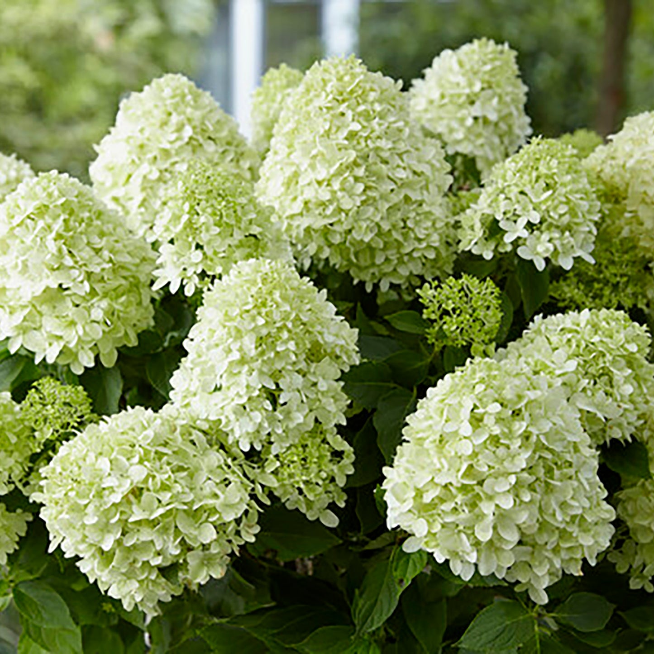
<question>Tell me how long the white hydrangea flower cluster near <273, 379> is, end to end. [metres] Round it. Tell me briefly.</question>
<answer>Approximately 0.2 m.</answer>
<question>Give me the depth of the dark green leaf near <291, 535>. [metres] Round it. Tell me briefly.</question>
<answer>Roughly 1.4 m from the viewpoint.</answer>
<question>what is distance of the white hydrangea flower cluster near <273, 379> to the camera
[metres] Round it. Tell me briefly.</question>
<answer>It's roughly 1.3 m from the lens.</answer>
